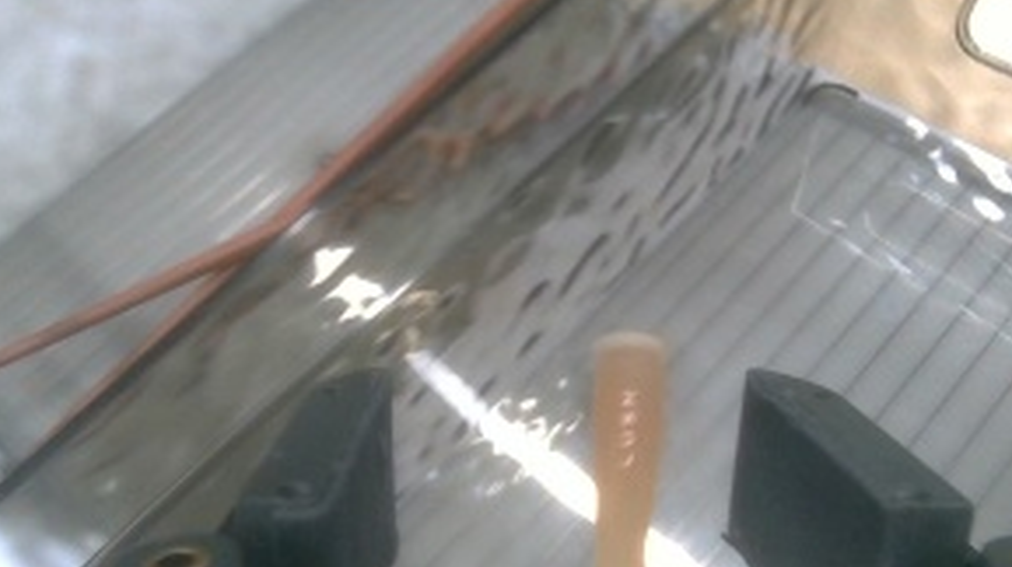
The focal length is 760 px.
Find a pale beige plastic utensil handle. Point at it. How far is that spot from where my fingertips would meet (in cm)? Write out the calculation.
Where the fingertips would meet: pixel (556, 419), depth ~ 11.2 cm
Pale beige plastic utensil handle: pixel (628, 418), depth ~ 19.0 cm
Ahead = object depth - fingertip depth = 19.0 - 11.2 = 7.8 cm
Right of the fingertips ~ 2.4 cm
Down from the fingertips ~ 0.4 cm
Distance = sqrt(ahead**2 + right**2 + down**2) = sqrt(7.8**2 + 2.4**2 + 0.4**2) = 8.2 cm
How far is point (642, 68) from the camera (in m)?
0.17
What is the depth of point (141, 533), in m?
0.13
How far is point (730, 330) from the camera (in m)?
0.22
